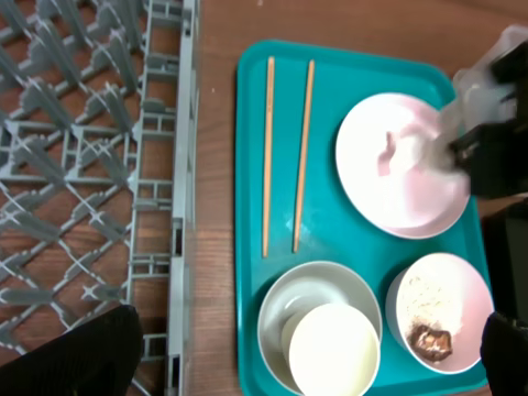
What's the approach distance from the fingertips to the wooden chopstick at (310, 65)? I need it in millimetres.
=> 406 millimetres
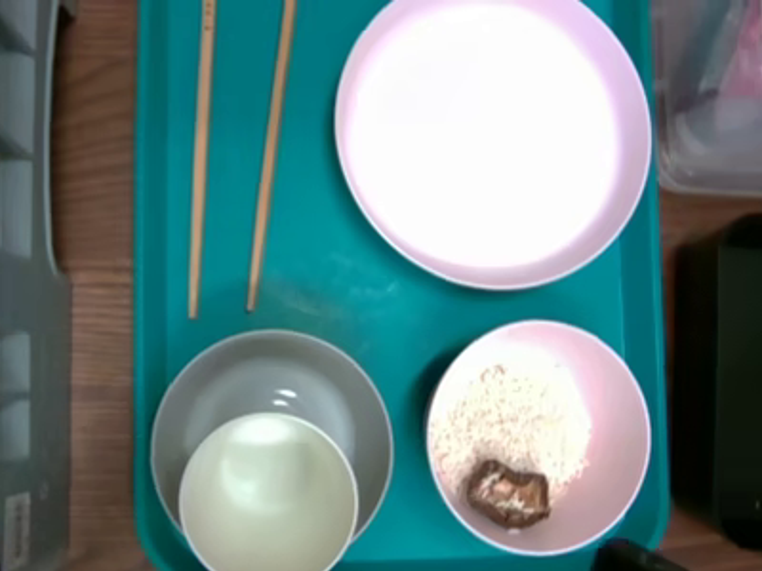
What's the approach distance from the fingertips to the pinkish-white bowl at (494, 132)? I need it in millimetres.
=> 315 millimetres
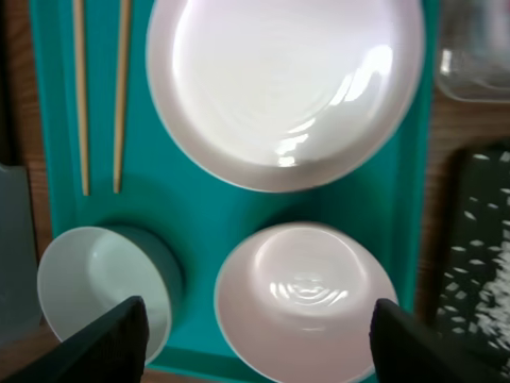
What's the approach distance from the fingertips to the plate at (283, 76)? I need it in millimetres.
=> 188 millimetres
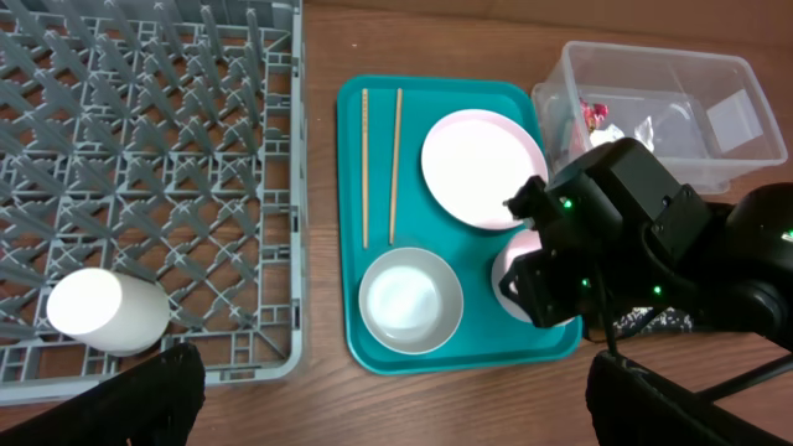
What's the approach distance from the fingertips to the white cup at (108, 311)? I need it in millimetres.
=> 194 millimetres
